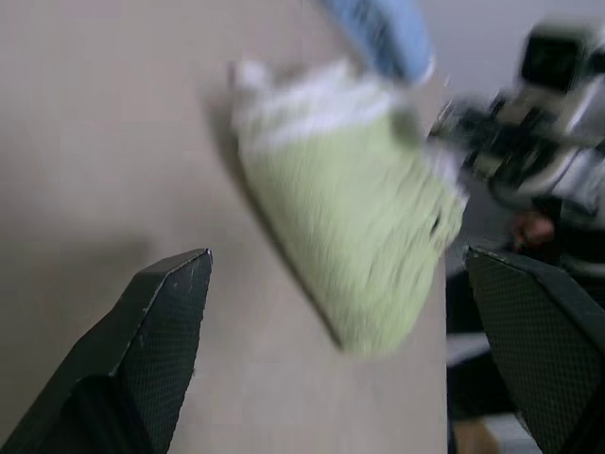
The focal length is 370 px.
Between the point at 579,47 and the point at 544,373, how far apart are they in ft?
0.817

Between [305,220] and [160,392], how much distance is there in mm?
107

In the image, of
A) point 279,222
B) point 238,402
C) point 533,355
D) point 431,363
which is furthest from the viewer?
point 431,363

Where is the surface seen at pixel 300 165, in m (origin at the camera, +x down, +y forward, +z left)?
(-0.028, 0.165, 0.001)

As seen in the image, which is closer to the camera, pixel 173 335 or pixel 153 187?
pixel 173 335

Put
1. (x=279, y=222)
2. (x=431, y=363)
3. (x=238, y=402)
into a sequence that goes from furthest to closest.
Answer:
(x=431, y=363) → (x=279, y=222) → (x=238, y=402)

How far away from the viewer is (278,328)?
14.5cm

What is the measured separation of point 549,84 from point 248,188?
22.5cm

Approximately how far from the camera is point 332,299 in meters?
0.172

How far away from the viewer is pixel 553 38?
238 mm

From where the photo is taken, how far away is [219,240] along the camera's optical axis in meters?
0.140

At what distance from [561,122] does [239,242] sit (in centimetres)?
22.9

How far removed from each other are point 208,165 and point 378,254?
9.4cm

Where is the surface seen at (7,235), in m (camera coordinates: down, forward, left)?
(0.002, 0.091, 0.073)

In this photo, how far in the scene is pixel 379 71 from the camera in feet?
1.368

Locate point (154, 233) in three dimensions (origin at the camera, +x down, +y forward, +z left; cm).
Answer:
(0.1, 12.1, 4.8)

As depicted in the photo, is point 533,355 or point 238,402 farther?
point 238,402

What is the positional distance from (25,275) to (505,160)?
0.270 meters

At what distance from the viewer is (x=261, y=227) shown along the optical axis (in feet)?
0.522

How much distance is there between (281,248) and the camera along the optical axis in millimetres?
163

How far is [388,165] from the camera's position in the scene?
0.225m

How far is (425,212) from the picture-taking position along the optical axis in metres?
0.236

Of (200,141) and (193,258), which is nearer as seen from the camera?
(193,258)
